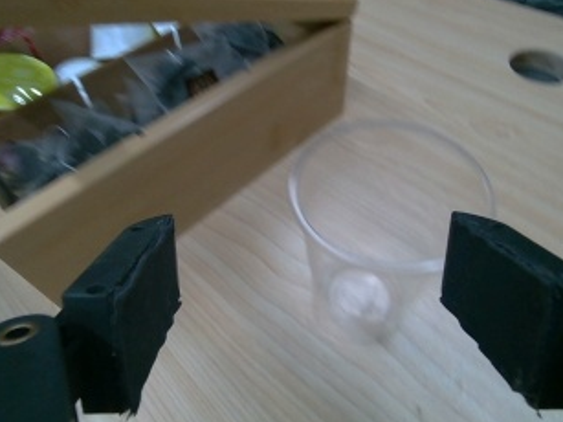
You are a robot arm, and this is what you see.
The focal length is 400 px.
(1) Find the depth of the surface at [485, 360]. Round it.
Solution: 20 centimeters
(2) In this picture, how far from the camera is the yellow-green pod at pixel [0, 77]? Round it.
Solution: 23 centimeters
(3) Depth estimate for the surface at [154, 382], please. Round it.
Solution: 19 centimeters
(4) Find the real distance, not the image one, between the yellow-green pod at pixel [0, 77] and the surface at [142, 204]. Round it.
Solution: 12 centimeters
